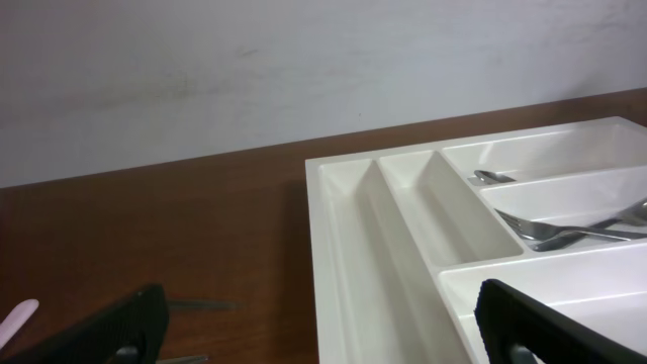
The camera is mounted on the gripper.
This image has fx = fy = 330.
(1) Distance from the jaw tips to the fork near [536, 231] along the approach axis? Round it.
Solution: About 21 centimeters, forward only.
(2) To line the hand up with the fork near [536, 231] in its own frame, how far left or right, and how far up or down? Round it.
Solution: You'd move 22 centimeters right and 12 centimeters down.
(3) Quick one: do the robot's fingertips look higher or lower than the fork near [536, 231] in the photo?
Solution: The robot's fingertips are lower in the photo.
